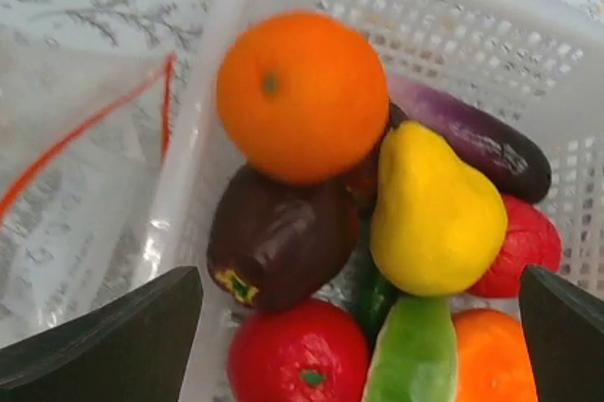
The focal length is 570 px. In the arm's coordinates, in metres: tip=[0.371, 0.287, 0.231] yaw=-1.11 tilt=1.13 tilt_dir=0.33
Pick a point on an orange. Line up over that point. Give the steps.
Orange: pixel (299, 84)
Where the gripper would land: (283, 307)
Error right in the picture ≈ -0.007 m, after correcting for the viewing angle (in raw pixels, the point is right of the landing spot)
Error up in the picture ≈ 0.083 m
Picture right, in the arm's axes = (cos(yaw), sin(yaw)) = (cos(-1.11), sin(-1.11)) = (0.445, -0.896)
Picture up, in the arm's axes = (-sin(yaw), cos(yaw)) = (0.896, 0.445)
Move = error right * picture right + error up * picture up = -0.007 * (0.445, -0.896) + 0.083 * (0.896, 0.445) = (0.071, 0.043) m
Goal = tip + move = (0.371, 0.287) + (0.071, 0.043) = (0.442, 0.330) m
Length of the move = sqrt(0.071^2 + 0.043^2) = 0.083 m
Lined up before the move (within 0.02 m)? 0.083 >= 0.02, so no
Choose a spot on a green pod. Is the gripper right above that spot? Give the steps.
Green pod: pixel (409, 398)
Where the gripper would land: (283, 307)
Error right in the picture ≈ 0.064 m
Error up in the picture ≈ -0.043 m
Picture right, in the arm's axes = (cos(yaw), sin(yaw)) = (cos(-1.11), sin(-1.11)) = (0.445, -0.896)
Picture up, in the arm's axes = (-sin(yaw), cos(yaw)) = (0.896, 0.445)
Move = error right * picture right + error up * picture up = 0.064 * (0.445, -0.896) + (-0.043) * (0.896, 0.445) = (-0.010, -0.076) m
Goal = tip + move = (0.371, 0.287) + (-0.010, -0.076) = (0.361, 0.211) m
Length of the move = sqrt((-0.010)^2 + (-0.076)^2) = 0.077 m
Lined up (within 0.02 m)? 0.077 >= 0.02, so no
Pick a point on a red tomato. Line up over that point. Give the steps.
Red tomato: pixel (296, 359)
Where the gripper would land: (283, 307)
Error right in the picture ≈ 0.008 m
Error up in the picture ≈ -0.024 m
Picture right, in the arm's axes = (cos(yaw), sin(yaw)) = (cos(-1.11), sin(-1.11)) = (0.445, -0.896)
Picture up, in the arm's axes = (-sin(yaw), cos(yaw)) = (0.896, 0.445)
Move = error right * picture right + error up * picture up = 0.008 * (0.445, -0.896) + (-0.024) * (0.896, 0.445) = (-0.018, -0.018) m
Goal = tip + move = (0.371, 0.287) + (-0.018, -0.018) = (0.353, 0.269) m
Length of the move = sqrt((-0.018)^2 + (-0.018)^2) = 0.025 m
Lined up before the move (within 0.02 m)? 0.025 >= 0.02, so no
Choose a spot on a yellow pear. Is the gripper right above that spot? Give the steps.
Yellow pear: pixel (438, 232)
Where the gripper would land: (283, 307)
Error right in the picture ≈ 0.071 m
Error up in the picture ≈ 0.037 m
Picture right, in the arm's axes = (cos(yaw), sin(yaw)) = (cos(-1.11), sin(-1.11)) = (0.445, -0.896)
Picture up, in the arm's axes = (-sin(yaw), cos(yaw)) = (0.896, 0.445)
Move = error right * picture right + error up * picture up = 0.071 * (0.445, -0.896) + 0.037 * (0.896, 0.445) = (0.065, -0.047) m
Goal = tip + move = (0.371, 0.287) + (0.065, -0.047) = (0.436, 0.240) m
Length of the move = sqrt(0.065^2 + (-0.047)^2) = 0.080 m
Lined up (within 0.02 m)? 0.080 >= 0.02, so no
